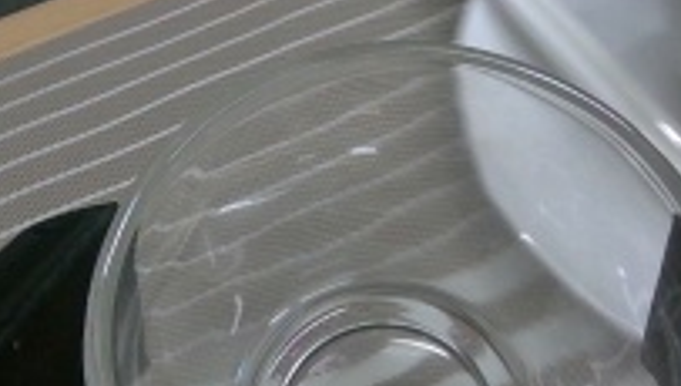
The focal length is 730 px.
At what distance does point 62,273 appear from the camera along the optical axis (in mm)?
81

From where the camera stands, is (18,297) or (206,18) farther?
(206,18)

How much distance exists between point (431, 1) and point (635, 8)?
0.219ft

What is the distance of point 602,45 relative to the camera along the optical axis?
0.232 meters

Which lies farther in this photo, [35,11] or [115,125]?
[35,11]

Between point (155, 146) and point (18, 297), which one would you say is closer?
point (18, 297)

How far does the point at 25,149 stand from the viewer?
0.242 meters

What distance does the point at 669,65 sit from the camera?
0.739 feet

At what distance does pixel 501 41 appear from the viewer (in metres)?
0.227

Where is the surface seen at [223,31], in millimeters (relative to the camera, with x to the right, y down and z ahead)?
(-42, -57, 261)

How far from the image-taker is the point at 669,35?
23.2 cm

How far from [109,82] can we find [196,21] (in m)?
0.038

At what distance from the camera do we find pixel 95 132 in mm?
243

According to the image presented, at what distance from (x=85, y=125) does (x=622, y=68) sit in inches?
6.84

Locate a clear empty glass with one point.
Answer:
[407, 340]

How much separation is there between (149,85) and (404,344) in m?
0.140

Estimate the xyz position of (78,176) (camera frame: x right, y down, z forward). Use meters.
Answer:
(-0.084, -0.005, 0.234)

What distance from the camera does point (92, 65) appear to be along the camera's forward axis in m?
0.259
